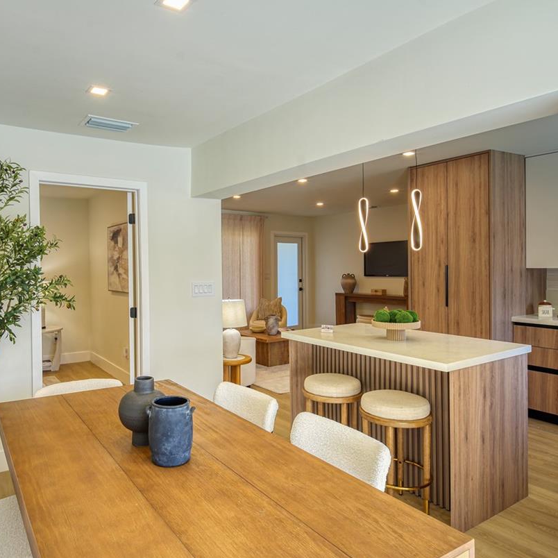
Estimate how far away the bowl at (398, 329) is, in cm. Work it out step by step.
Edges: (372, 325), (420, 325)
True size ≈ 32.9 cm
Size in the image = 420 - 372 = 48 px
Focal length ≈ 430 px
Distance = focal length * true size / size in the image = 430 * 32.9 / 48 = 294.7 cm
